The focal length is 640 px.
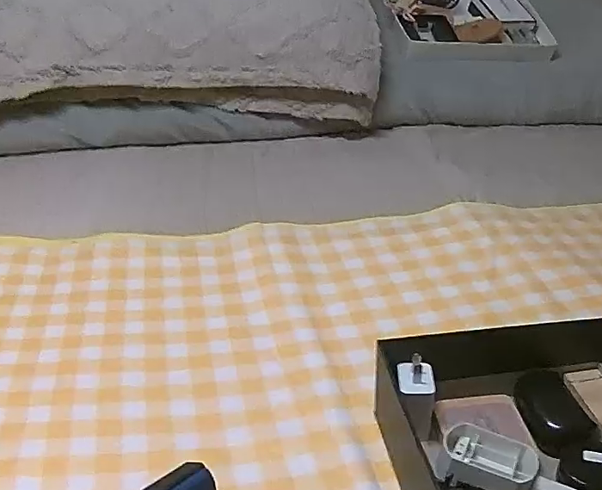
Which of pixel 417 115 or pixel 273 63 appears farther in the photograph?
pixel 417 115

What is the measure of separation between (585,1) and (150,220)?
1174 mm

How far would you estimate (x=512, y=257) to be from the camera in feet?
2.269

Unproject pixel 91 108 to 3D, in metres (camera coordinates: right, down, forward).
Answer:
(-0.345, -0.223, 0.991)

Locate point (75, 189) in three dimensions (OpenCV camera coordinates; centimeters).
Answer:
(-32.3, -8.4, 87.5)

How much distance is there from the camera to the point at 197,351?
1.826ft

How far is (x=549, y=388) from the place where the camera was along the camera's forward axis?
455 mm

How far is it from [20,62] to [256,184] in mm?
439

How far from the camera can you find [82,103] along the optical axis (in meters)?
0.986

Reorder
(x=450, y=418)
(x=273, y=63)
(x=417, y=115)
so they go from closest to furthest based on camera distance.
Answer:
1. (x=450, y=418)
2. (x=273, y=63)
3. (x=417, y=115)

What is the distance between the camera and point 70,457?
1.394ft

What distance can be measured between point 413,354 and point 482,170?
1.871 ft

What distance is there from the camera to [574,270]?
668 millimetres

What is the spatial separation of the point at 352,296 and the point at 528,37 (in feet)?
2.679

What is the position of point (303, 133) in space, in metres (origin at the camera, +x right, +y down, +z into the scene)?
(0.000, -0.188, 1.082)

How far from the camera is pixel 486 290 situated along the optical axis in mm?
638

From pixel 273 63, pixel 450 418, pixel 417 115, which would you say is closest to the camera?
pixel 450 418

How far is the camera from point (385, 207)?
2.719ft

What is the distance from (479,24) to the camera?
1187mm

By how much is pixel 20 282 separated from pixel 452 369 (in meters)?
0.451

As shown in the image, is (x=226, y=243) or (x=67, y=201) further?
(x=67, y=201)

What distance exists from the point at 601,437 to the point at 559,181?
587 mm

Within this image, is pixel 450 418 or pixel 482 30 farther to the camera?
pixel 482 30
